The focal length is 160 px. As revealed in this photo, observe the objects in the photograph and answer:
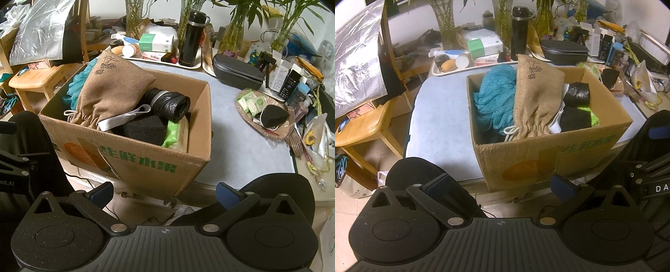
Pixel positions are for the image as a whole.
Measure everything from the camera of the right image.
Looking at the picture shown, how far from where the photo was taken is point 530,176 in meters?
0.260

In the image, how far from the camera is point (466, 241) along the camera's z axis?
0.048 m

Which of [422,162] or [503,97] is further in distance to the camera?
[422,162]

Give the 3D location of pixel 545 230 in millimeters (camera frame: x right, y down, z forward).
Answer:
(18, 37, 54)

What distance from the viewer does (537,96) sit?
0.668ft

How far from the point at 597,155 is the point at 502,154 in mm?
194

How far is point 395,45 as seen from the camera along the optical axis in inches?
30.87

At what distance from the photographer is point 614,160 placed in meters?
0.330

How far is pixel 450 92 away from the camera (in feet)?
1.591

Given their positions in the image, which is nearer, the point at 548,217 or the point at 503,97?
the point at 548,217

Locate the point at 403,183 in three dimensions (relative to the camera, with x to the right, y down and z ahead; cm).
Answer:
(-15.4, 7.0, 20.3)

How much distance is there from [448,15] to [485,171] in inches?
26.35

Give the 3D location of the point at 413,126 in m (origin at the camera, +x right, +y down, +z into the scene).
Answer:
(-0.263, -0.038, 0.418)

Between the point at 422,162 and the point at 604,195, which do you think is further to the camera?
the point at 422,162

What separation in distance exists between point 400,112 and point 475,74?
3.578 feet

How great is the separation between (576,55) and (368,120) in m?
0.912

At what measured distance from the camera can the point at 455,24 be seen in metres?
0.892

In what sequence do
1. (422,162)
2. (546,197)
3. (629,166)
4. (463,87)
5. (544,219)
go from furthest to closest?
(546,197)
(463,87)
(629,166)
(422,162)
(544,219)

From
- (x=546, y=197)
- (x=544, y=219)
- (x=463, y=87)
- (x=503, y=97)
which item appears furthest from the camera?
(x=546, y=197)

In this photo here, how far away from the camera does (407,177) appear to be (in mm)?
209

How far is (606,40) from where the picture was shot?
50.5 centimetres

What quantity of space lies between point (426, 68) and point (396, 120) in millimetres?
545
